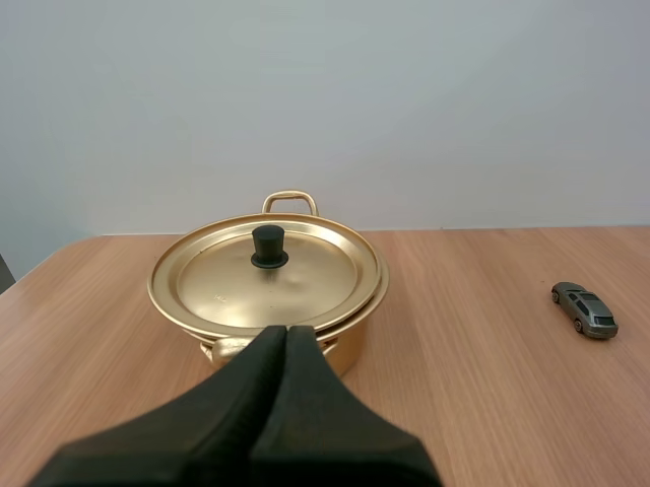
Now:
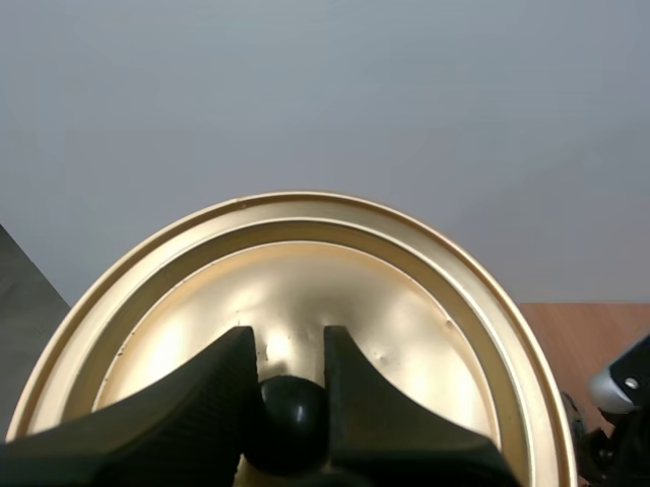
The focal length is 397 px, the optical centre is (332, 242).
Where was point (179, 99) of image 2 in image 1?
out of view
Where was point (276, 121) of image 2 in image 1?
out of view
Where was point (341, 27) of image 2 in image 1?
out of view
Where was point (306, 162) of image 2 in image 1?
[270, 27]
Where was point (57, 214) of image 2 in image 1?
out of view
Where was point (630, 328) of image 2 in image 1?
[634, 242]
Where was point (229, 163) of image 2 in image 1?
[187, 30]
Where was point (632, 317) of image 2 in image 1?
[634, 234]
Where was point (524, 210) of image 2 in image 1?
[504, 92]
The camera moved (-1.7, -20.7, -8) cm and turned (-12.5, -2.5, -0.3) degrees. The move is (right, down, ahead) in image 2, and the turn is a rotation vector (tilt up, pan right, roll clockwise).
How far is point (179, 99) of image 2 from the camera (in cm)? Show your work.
Match in image 1: out of view, so can't triangulate
Depth by eye: about 37.0 cm
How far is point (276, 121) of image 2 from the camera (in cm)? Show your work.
Match in image 1: out of view, so can't triangulate
Depth by eye: about 38.1 cm
